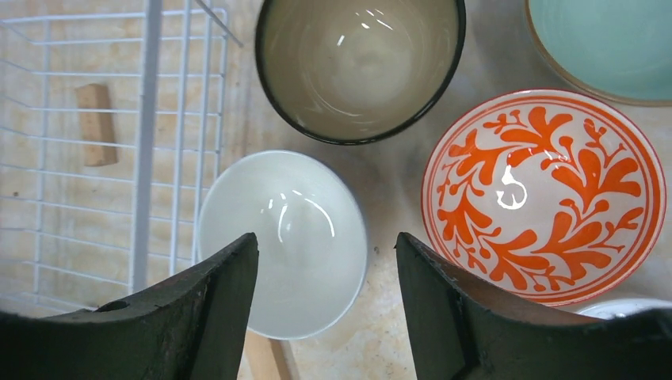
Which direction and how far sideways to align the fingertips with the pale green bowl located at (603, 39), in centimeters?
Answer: 16.2 cm to the right
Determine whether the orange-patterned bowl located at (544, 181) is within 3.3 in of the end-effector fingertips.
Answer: no
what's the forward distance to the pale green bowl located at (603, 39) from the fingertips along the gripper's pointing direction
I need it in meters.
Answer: approximately 0.117 m
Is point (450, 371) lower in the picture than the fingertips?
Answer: yes
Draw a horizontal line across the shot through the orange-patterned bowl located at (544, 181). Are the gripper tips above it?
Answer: no
